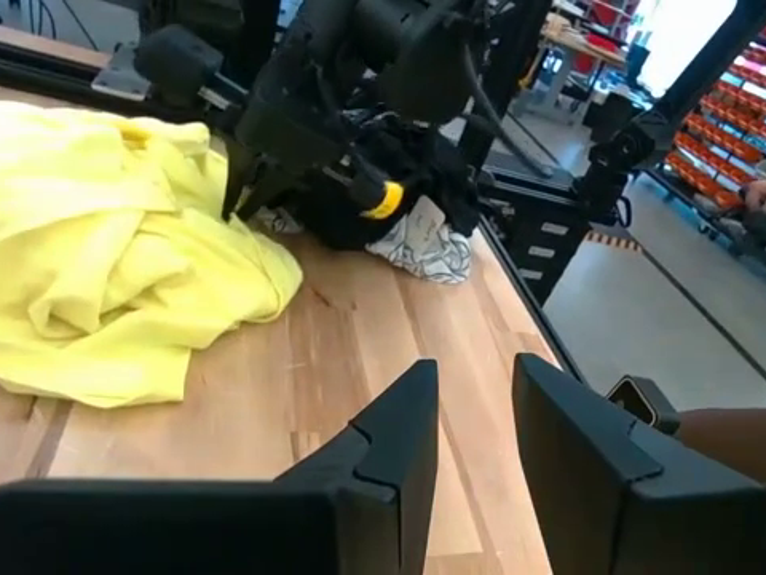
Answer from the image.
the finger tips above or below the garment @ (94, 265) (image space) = Below
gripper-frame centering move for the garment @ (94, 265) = Left: 192 mm, then down: 26 mm
